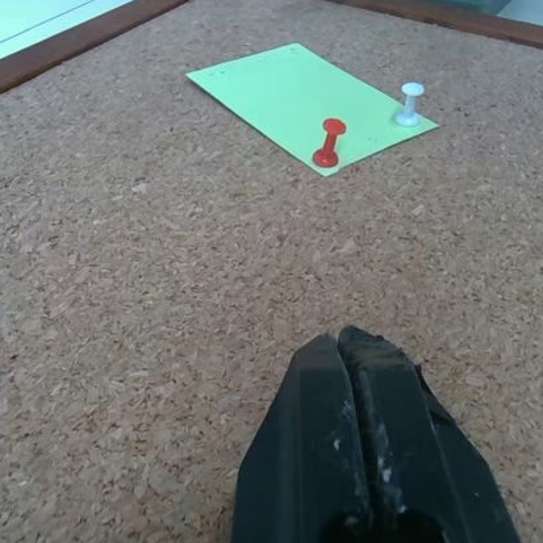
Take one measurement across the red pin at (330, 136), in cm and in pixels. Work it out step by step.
Actual span ≈ 1.4 cm
Endpoints: (323, 167), (335, 118)
Apparent span = √((335 − 323)² + (167 − 118)²) = 50 px
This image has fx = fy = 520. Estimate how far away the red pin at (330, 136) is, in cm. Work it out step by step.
Distance = focal length × actual span ÷ apparent span = 520 × 1.4 ÷ 50 = 14.6 cm
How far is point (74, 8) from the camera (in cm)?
26.0
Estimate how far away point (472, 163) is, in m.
0.155
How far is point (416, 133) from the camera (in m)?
0.166
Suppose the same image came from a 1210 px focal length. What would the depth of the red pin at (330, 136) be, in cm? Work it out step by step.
Distance = focal length × actual span ÷ apparent span = 1210 × 1.4 ÷ 50 = 33.9 cm
